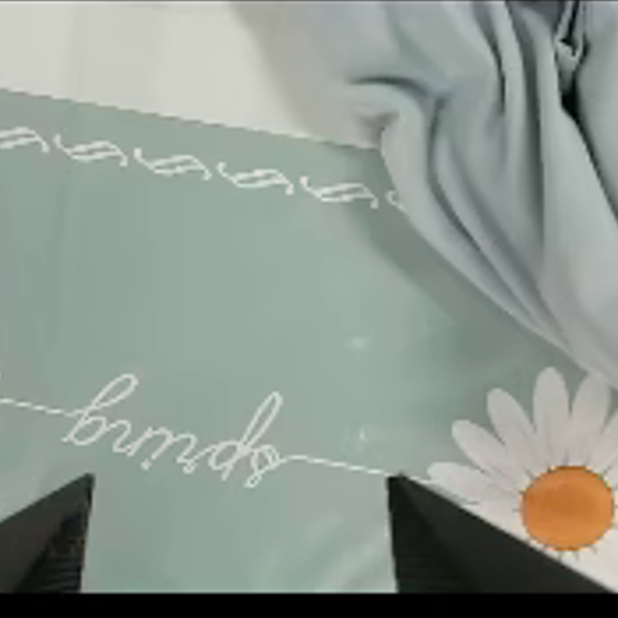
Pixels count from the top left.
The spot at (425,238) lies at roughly 13.4 in from the camera.
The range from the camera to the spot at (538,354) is 13.5 in.
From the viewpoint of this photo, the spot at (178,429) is 13.9 in away.
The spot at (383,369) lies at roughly 13.7 in from the camera.
